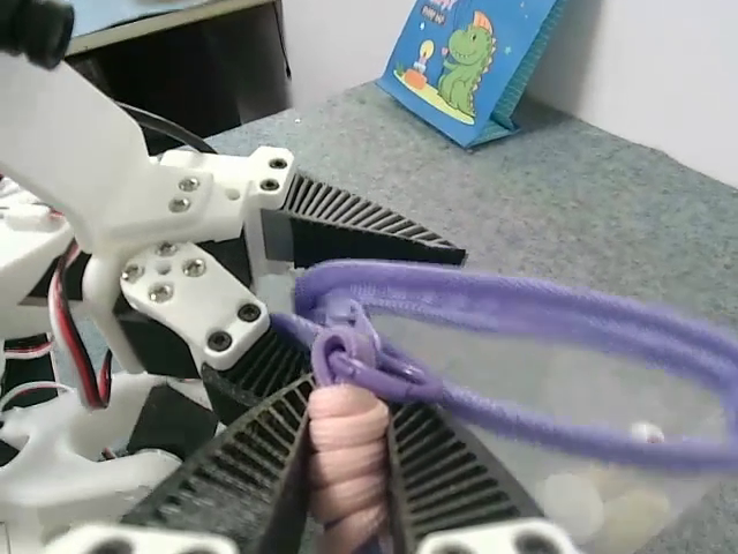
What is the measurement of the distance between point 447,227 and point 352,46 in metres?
0.693

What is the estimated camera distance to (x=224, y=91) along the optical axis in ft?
4.468

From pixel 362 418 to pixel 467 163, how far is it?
47.0cm

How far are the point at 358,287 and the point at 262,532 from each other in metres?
0.083

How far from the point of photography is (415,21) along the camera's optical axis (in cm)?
65.7

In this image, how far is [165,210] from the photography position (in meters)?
0.148

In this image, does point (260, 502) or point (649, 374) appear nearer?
point (260, 502)

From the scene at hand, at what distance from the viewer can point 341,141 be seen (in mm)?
597

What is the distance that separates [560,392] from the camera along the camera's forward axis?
342 mm

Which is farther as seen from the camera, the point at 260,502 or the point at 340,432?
the point at 340,432

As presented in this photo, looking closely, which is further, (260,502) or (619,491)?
(619,491)

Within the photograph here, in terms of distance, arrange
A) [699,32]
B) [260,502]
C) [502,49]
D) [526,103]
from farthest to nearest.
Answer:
[526,103]
[502,49]
[699,32]
[260,502]

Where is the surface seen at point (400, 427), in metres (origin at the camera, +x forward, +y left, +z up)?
(0.106, -0.004, -0.031)

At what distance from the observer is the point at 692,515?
28.2cm

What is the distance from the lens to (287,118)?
2.123 feet

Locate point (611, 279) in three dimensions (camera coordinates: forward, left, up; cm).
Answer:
(40.9, -18.1, -0.2)

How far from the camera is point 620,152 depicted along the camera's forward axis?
0.532m

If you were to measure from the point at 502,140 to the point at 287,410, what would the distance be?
1.682 feet

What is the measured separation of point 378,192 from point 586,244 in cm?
20.1

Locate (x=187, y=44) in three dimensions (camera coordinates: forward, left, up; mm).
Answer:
(1255, 465, 560)

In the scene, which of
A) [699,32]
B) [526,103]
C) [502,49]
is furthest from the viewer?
[526,103]

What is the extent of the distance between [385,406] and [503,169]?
455 mm

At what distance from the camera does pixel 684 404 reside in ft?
1.083
